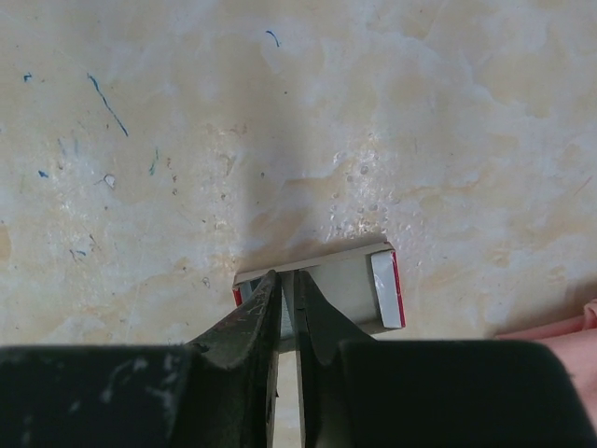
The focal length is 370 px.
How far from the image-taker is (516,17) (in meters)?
0.13

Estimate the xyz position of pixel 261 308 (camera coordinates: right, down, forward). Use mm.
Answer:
(-10, 22, 100)

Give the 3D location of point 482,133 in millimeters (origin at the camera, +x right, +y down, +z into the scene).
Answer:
(72, -37, 143)

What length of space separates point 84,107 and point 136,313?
8.7cm

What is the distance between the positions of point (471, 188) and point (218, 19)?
4.59 inches

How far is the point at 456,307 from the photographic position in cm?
16.6

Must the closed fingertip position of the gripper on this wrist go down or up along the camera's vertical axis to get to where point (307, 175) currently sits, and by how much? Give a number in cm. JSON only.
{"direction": "up", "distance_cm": 4.1}

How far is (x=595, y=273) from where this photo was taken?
0.16m

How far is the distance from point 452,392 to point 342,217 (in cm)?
12.1

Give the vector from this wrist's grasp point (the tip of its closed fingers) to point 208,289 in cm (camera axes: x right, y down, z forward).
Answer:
(-3.6, 0.7, 1.0)

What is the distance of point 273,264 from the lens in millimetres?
157

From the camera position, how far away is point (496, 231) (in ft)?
0.51

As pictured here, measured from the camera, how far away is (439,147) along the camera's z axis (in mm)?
144

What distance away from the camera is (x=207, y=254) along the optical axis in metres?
0.15

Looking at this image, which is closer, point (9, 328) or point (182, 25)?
point (182, 25)

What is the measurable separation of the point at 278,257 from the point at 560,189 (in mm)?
121

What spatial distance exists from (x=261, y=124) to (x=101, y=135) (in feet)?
0.20

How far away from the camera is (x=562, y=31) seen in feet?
0.43

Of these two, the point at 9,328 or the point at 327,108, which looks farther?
the point at 9,328

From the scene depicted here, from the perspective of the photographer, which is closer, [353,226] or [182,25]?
[182,25]

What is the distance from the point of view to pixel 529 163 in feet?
0.48

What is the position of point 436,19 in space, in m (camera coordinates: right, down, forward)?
(0.049, -0.075, 0.130)

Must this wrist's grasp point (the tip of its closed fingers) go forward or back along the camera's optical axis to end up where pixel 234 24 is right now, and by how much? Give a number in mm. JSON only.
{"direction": "back", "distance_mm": 21}

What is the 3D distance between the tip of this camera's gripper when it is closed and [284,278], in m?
0.006

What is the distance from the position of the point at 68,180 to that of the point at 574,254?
216 millimetres
